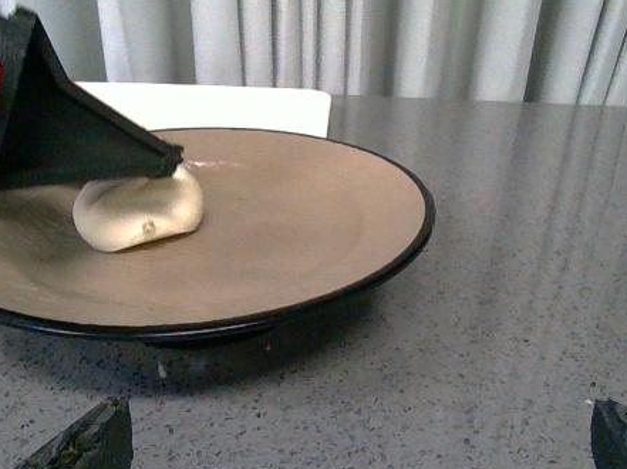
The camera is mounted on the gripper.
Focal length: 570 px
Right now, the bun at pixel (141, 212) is 18.3 centimetres from the gripper tips.
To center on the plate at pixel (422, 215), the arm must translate right.
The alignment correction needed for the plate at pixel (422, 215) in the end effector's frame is 4.2 centimetres right and 2.3 centimetres down.
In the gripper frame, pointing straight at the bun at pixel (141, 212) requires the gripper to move down.
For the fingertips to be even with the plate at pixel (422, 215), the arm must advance 14.6 centimetres.
